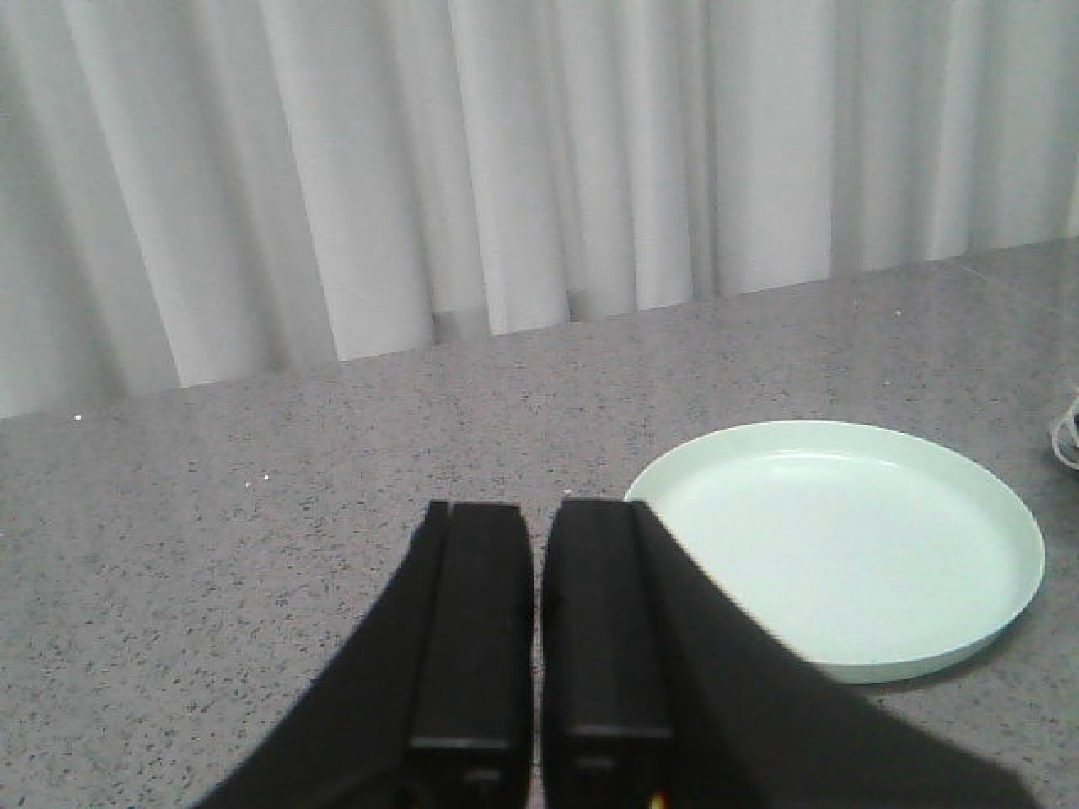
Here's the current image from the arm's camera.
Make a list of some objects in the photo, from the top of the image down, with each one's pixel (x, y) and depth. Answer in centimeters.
- white curtain: [191, 192]; 65.7 cm
- light green plate: [874, 553]; 39.1 cm

